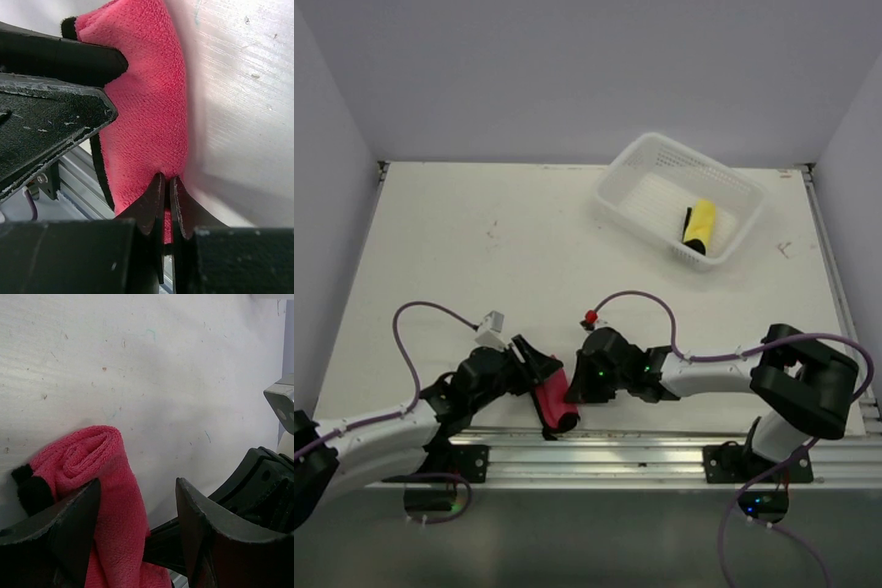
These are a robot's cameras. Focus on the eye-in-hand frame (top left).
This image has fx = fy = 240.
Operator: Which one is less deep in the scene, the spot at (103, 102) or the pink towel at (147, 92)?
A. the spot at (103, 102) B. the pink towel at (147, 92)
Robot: A
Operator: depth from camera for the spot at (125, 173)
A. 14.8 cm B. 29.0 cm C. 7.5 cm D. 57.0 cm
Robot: A
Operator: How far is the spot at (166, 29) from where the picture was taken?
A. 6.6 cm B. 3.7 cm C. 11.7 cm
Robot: C
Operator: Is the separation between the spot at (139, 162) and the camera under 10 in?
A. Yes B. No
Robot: A
